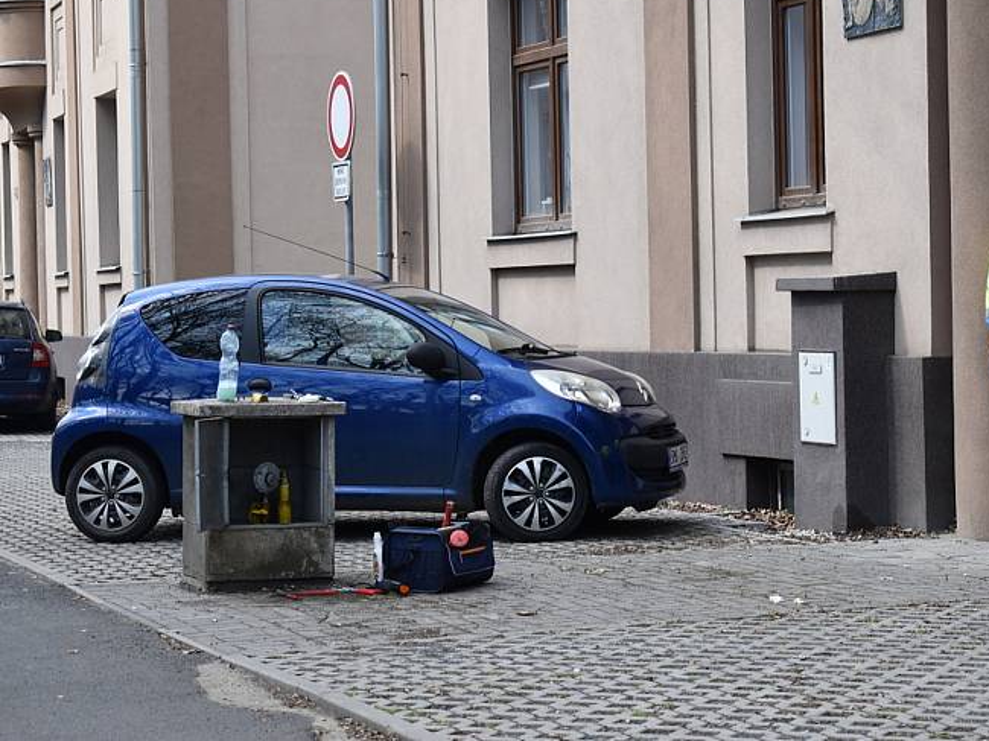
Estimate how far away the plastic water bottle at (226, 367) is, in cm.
1035.9
